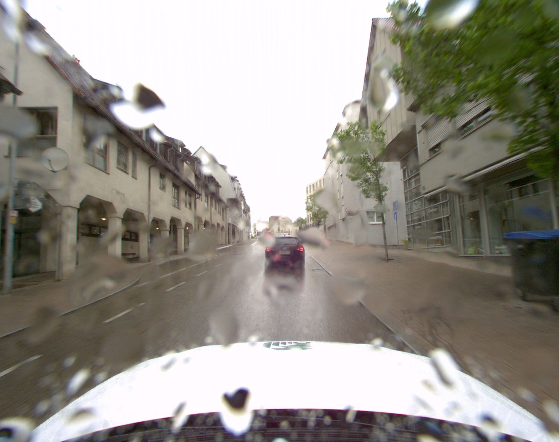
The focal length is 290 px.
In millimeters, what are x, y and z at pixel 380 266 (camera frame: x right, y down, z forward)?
(3960, 1753, 11366)

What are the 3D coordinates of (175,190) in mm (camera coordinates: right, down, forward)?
(-8518, -2422, 24415)

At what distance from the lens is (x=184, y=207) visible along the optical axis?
86.0 feet

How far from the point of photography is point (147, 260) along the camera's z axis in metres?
18.1

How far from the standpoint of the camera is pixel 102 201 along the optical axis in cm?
1428

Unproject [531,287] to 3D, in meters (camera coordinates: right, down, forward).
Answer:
(4.58, 1.19, 5.25)

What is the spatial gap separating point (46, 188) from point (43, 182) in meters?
0.28

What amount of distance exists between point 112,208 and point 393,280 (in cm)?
1346

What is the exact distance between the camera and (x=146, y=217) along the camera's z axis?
18.5m

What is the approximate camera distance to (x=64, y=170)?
1168cm

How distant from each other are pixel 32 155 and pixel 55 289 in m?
6.17

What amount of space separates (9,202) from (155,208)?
11202 mm

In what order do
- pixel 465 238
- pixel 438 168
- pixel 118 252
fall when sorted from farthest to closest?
pixel 118 252 → pixel 465 238 → pixel 438 168

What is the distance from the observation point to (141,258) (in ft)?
71.9

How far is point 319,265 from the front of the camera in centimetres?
1300

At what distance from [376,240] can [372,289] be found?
75.9 ft

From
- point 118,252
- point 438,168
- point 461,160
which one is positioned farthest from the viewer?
point 118,252

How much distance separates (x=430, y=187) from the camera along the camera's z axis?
12.2 m

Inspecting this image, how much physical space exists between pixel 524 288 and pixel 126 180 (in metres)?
17.2

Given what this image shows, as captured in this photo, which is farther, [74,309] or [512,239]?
[74,309]

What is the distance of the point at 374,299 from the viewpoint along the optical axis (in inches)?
247

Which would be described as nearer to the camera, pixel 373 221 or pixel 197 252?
pixel 197 252

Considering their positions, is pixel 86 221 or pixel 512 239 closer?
pixel 512 239
